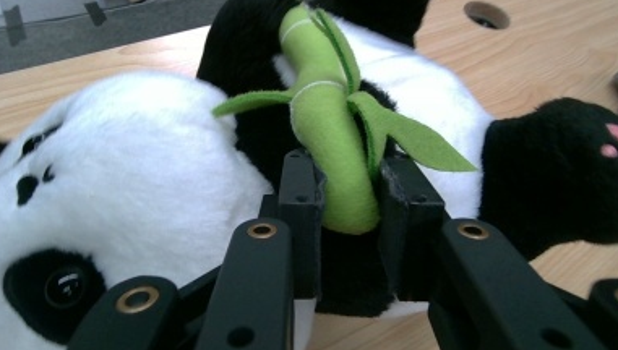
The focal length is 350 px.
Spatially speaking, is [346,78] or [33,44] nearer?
[346,78]

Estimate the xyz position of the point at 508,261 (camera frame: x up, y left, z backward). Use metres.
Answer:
(-0.015, -0.035, -0.061)

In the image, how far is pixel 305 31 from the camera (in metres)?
0.12

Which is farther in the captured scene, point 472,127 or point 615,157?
point 472,127

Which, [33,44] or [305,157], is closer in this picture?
[305,157]

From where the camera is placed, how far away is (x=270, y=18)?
0.14m

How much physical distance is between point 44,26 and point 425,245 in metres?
1.56

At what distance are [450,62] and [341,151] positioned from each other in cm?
25.9

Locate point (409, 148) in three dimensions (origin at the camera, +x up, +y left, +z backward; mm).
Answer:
(8, -28, -98)

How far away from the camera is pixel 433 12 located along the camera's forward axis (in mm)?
348

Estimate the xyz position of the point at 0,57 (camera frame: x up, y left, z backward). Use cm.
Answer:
(37.2, 97.3, -110.3)

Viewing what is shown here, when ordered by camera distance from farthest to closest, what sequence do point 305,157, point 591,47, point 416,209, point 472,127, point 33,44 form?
point 33,44
point 591,47
point 472,127
point 305,157
point 416,209

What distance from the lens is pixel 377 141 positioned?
0.315ft

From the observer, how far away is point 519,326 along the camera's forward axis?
0.160 feet

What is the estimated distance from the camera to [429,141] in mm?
100

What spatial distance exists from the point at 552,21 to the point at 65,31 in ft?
4.68

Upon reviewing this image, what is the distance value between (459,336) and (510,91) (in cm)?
28.8

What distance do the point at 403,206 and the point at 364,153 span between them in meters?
0.03

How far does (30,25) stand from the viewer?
1.20 metres

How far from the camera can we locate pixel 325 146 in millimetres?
95

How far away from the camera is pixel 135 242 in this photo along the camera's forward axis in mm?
93

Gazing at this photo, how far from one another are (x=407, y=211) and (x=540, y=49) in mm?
355

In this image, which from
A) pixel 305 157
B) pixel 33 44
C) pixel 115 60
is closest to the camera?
pixel 305 157
